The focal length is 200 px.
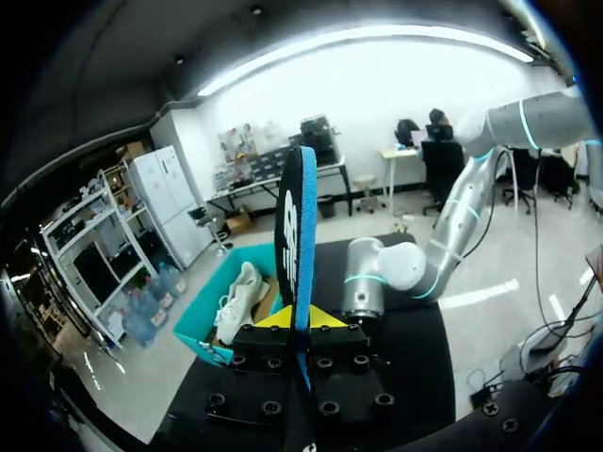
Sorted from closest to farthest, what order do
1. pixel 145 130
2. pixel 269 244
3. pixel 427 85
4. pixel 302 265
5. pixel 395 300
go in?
pixel 302 265, pixel 395 300, pixel 269 244, pixel 427 85, pixel 145 130

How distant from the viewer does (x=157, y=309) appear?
1.699m

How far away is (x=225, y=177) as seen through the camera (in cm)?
315.9

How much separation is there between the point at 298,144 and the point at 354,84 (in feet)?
4.025

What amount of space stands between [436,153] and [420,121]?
1177mm

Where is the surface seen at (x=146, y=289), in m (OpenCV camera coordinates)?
(-1.809, 0.684, 1.720)

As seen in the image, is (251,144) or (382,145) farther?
(251,144)

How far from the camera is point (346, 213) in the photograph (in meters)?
2.790

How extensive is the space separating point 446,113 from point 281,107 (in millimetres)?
2496

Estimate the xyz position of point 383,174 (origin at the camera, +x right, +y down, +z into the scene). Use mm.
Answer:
(1216, -833, 2699)

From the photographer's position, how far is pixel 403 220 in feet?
7.144

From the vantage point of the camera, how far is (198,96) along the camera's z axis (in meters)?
2.582

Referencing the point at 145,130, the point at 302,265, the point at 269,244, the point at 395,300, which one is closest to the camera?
the point at 302,265

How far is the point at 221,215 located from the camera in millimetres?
3415

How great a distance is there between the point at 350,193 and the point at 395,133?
1.161 metres

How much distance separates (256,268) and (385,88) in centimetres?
283.6

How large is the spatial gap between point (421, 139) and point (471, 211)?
8.137ft

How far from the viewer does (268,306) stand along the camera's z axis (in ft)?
2.028

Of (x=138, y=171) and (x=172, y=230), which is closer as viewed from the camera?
(x=138, y=171)

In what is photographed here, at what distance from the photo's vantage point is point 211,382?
15.49 inches

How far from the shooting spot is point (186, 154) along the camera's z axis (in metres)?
2.675

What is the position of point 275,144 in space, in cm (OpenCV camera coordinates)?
(-36.7, -120.1, 257.5)
